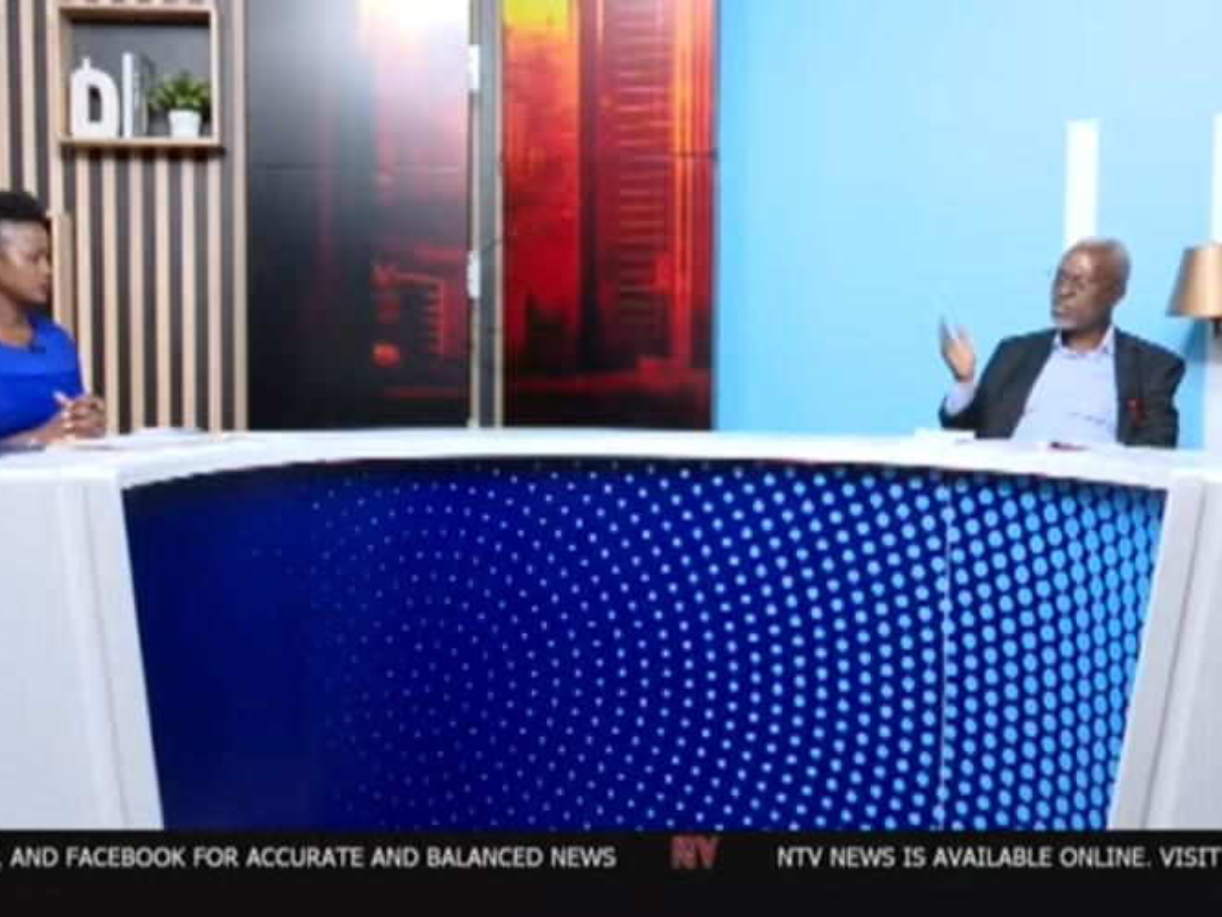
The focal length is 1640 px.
Operator: Determine whether the blue glowing panel seen at x=634, y=643 is positioned at a distance of less than 1.6 m from the camera. Answer yes or no.
Robot: No
Operator: Looking at this photo, what's the depth of the point at x=841, y=229? No need to be exact.
Robot: Around 6.4 m
Operator: Find the distance between the point at x=337, y=260 and the camera. No need to be exact.
Robot: Around 6.0 m
Operator: distance camera the point at x=1141, y=21
No need to be exact.
Robot: Around 6.2 m
Operator: How distant is the point at x=841, y=229 from the point at x=337, y=260? No need to be exact.
Robot: Around 2.0 m
Operator: What's the range from the camera to the point at x=271, y=151? No need to be exact.
Robot: Around 6.0 m
